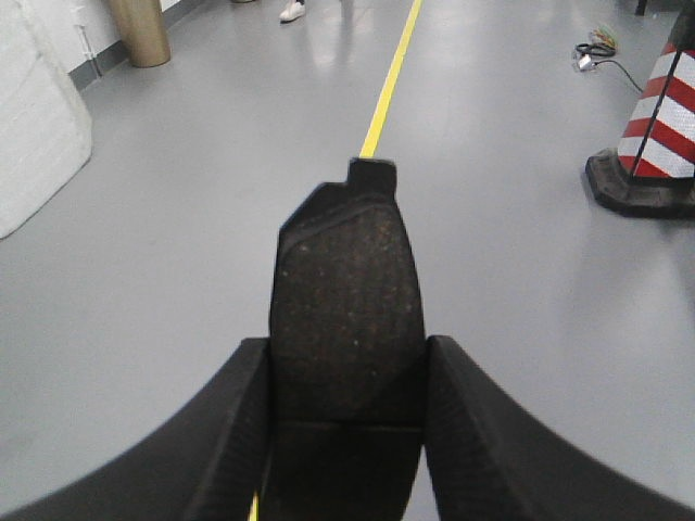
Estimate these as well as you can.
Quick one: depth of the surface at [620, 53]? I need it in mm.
2901 millimeters
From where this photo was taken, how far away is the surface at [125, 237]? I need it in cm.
188.3 centimeters
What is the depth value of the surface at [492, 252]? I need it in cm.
170.4 centimeters
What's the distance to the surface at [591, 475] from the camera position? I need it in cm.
7.5 centimeters
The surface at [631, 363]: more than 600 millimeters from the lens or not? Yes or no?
yes
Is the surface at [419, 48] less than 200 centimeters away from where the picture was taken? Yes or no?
no
